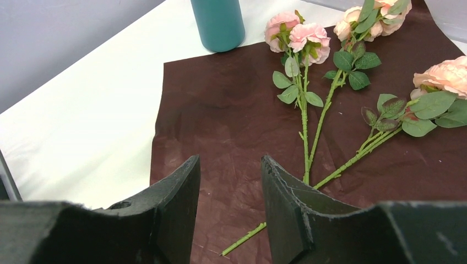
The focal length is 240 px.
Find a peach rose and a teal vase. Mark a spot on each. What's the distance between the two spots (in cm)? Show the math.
Peach rose: pixel (287, 17), depth ≈ 44.2 cm
Teal vase: pixel (218, 13), depth ≈ 44.6 cm
Offset in the image plane ≈ 13.0 cm
Depth offset = 44.6 - 44.2 = 0.4 cm
Distance = sqrt(offset in the image plane^2 + depth offset^2) = sqrt(13.0^2 + 0.4^2) = 13.0 cm
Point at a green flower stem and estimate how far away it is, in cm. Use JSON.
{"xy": [386, 135], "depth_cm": 33.0}
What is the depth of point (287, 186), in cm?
9.3
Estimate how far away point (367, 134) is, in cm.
34.8
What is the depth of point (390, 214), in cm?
3.2
